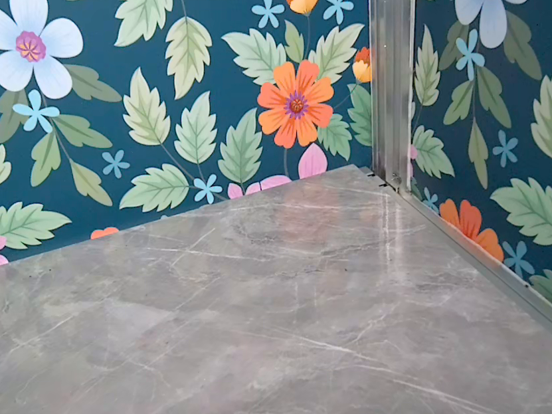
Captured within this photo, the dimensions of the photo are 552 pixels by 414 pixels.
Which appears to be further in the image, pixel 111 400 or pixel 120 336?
pixel 120 336

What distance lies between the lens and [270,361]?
0.948 feet

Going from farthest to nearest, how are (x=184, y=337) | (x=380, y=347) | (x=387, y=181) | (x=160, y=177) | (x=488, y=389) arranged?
1. (x=387, y=181)
2. (x=160, y=177)
3. (x=184, y=337)
4. (x=380, y=347)
5. (x=488, y=389)

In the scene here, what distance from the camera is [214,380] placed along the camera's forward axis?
0.918 ft

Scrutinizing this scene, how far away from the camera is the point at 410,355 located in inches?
11.14

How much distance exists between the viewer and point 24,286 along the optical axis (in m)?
0.411

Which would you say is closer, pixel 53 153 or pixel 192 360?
pixel 192 360

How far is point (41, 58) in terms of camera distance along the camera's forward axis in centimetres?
41.8

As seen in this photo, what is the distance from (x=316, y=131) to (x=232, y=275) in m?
0.218

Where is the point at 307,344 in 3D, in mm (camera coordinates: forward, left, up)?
(299, -21, -88)

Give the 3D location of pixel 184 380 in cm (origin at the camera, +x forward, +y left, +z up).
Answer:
(28.2, 6.1, -10.8)

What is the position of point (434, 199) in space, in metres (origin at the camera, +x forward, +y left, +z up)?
(0.498, -0.166, 0.004)

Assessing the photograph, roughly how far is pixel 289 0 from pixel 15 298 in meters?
0.380

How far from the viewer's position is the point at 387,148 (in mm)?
536

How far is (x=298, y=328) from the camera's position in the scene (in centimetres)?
31.4

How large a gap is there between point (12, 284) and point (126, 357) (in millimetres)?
193

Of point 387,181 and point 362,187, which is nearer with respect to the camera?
point 362,187

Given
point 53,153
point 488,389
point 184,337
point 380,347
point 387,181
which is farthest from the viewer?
point 387,181

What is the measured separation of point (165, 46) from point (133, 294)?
0.228 m

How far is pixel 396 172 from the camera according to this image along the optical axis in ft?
1.768

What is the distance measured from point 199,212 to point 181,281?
13.0cm

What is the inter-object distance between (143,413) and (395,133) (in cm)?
39.3

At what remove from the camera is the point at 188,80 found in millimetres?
466
